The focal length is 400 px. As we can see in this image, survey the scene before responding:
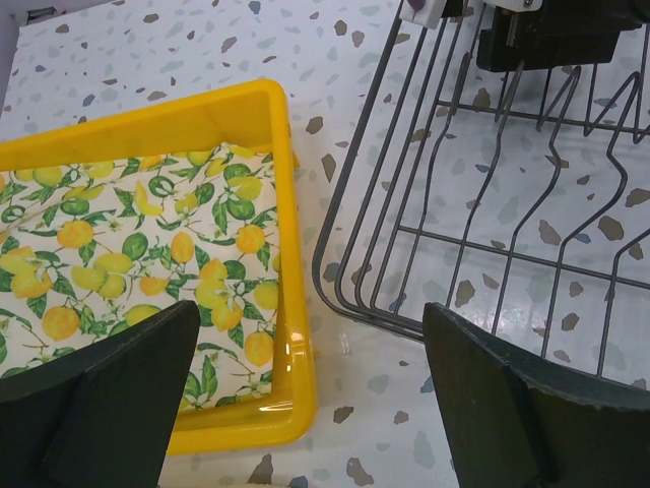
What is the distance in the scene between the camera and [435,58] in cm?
34.6

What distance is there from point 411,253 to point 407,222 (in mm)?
26

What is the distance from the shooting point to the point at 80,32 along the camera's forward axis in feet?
1.481

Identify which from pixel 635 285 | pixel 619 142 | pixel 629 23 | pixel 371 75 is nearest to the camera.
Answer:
pixel 629 23

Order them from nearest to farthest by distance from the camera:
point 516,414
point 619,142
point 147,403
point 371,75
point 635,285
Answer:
point 516,414 < point 147,403 < point 635,285 < point 619,142 < point 371,75

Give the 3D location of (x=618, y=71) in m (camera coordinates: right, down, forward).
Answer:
(0.227, -0.139, 0.310)

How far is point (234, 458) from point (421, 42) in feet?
1.178

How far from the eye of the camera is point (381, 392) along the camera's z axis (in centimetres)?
26.3

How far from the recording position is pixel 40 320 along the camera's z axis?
25.0cm

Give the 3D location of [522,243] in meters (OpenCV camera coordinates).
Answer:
(0.135, -0.003, 0.279)

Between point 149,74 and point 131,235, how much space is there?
20.2 centimetres

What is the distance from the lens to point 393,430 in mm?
253

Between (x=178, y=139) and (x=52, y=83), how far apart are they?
227 mm

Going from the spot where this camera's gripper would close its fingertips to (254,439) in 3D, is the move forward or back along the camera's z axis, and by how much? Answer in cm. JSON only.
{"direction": "forward", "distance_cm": 6.1}

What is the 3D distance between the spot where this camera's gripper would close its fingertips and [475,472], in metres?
0.074

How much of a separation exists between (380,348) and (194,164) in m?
0.214

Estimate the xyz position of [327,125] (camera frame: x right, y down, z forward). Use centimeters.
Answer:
(-0.3, -10.5, 34.3)

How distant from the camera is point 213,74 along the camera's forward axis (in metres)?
0.389

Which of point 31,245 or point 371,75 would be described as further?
point 371,75

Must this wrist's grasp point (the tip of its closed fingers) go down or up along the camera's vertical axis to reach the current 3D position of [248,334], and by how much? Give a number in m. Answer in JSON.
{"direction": "down", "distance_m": 0.036}

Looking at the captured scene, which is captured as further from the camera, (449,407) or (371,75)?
(371,75)

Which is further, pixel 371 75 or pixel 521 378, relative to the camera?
pixel 371 75

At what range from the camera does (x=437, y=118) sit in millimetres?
325

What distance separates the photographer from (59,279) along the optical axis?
0.881 ft

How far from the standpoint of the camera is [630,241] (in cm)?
26.5

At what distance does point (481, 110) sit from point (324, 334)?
0.218 m

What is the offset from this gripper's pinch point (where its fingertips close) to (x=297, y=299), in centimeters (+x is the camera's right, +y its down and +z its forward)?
(-1.2, 0.6, 8.3)
